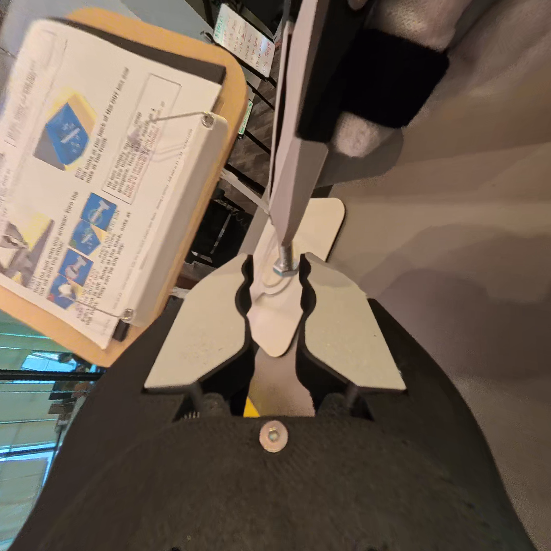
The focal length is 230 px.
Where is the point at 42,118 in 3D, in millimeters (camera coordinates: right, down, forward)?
(-250, -168, 248)

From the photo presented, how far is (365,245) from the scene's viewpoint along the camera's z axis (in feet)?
0.832

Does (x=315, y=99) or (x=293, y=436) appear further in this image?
(x=315, y=99)

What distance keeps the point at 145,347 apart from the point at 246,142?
446.4 cm

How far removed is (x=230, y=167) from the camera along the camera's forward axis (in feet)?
5.905

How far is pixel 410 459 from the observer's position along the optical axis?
4.5 centimetres

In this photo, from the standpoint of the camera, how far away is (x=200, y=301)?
91 mm

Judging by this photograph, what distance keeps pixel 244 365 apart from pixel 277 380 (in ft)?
0.810

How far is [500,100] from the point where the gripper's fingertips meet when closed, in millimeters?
239

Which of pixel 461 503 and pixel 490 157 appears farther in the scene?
pixel 490 157

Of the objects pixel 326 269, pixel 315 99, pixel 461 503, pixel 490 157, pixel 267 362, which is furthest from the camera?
pixel 267 362

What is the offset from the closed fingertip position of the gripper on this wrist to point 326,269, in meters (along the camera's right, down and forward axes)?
(0.024, 0.008, -0.032)

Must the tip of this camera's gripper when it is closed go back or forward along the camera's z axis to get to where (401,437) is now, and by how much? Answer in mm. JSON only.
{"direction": "back", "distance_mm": 90}

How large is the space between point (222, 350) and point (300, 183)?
0.077m

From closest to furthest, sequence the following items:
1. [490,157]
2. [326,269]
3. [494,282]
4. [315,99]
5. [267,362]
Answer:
[315,99]
[326,269]
[494,282]
[490,157]
[267,362]

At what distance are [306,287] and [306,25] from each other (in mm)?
89

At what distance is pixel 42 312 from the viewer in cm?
25.2

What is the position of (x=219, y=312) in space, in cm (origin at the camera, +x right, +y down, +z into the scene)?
(-2.1, 1.4, 8.6)

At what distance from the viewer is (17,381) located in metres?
3.843

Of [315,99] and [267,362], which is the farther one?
[267,362]

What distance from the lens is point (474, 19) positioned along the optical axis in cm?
8.2

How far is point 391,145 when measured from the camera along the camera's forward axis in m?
0.107

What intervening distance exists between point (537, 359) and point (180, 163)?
30.7 cm

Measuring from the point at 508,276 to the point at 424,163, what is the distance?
132mm

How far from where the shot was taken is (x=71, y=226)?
24.4 centimetres

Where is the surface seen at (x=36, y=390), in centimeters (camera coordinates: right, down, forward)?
(-415.7, 199.8, 401.8)

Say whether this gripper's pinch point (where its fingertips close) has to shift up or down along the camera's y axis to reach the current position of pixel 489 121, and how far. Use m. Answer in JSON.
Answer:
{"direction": "up", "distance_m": 0.120}
